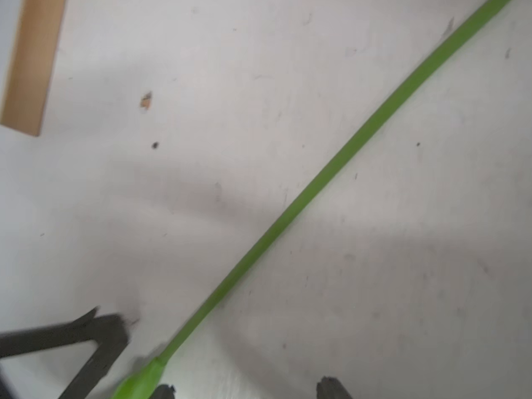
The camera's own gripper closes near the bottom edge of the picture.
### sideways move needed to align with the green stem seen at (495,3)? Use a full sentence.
Taken left-right from the claw, the green stem seen at (495,3) is located 8 centimeters to the right.

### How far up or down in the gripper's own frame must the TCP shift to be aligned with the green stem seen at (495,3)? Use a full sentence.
The up/down offset of the green stem seen at (495,3) from the tool axis, in gripper coordinates, is 11 centimeters up.

